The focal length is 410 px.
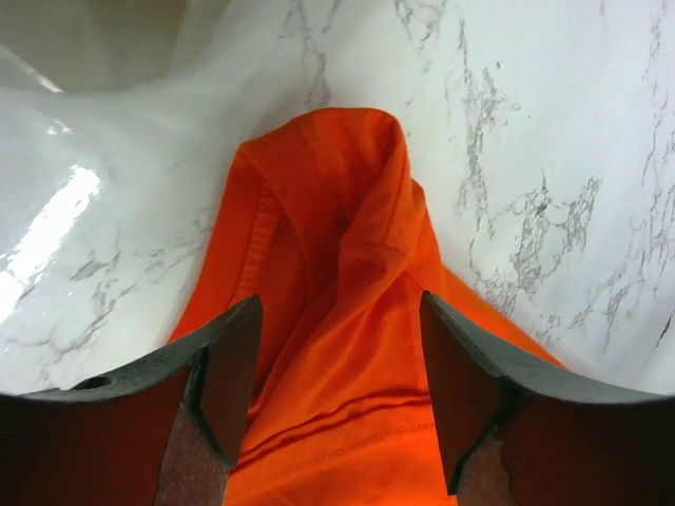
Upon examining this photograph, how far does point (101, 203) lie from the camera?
0.524ft

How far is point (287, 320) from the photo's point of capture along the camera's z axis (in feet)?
0.63

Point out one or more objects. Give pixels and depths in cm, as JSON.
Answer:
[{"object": "orange t-shirt", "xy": [340, 211], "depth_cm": 18.2}]

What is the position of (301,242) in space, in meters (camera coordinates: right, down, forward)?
(-0.019, -0.005, 0.183)

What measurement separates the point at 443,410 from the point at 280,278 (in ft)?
0.32

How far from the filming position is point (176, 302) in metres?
0.18

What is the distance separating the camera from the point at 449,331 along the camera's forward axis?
0.354 ft

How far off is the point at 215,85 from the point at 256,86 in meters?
0.02

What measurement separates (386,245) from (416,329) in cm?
5.2

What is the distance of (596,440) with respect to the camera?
49 millimetres

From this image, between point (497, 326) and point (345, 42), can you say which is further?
point (497, 326)

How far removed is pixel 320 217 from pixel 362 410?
97 millimetres

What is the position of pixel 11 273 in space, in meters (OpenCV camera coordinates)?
(-0.123, 0.007, 0.151)

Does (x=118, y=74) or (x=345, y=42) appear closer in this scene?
(x=118, y=74)

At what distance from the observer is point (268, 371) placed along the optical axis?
0.607 ft

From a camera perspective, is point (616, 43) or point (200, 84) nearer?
point (200, 84)

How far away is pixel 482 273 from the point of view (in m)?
0.24

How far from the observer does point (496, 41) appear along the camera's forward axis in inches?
8.79
